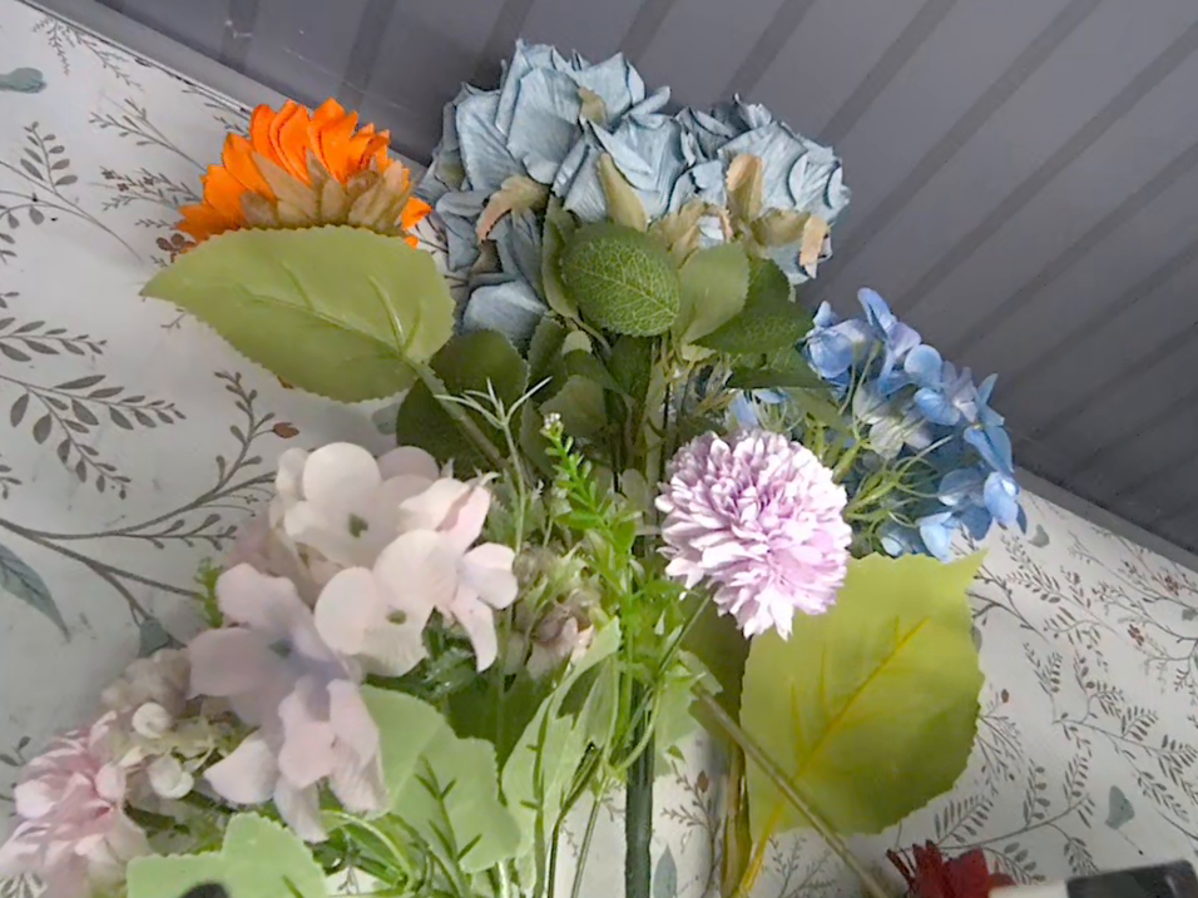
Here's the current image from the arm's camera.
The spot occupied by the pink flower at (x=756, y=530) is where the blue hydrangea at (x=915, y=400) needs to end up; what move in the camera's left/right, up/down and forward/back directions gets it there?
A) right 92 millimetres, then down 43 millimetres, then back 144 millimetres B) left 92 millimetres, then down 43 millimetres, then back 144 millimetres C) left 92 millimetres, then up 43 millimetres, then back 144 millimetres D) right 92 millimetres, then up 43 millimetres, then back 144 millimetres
B) left 92 millimetres, then down 43 millimetres, then back 144 millimetres

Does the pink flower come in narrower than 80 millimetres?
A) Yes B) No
A) Yes

